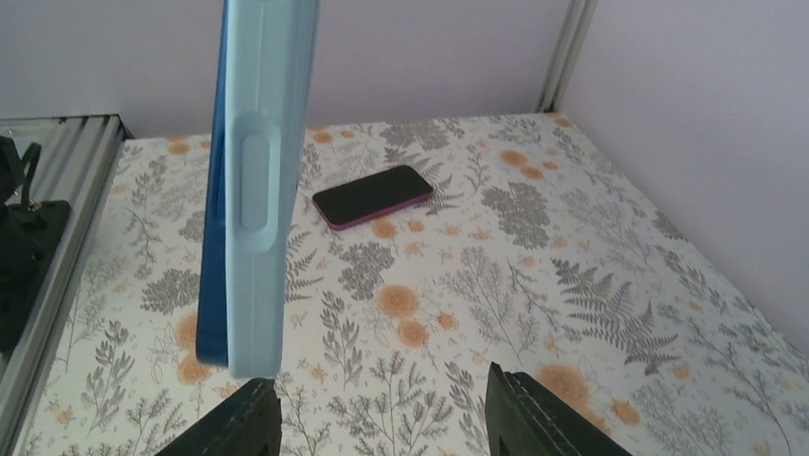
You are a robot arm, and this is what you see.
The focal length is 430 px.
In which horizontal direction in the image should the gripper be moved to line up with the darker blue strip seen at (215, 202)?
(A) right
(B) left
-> B
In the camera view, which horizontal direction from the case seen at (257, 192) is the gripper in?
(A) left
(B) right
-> B
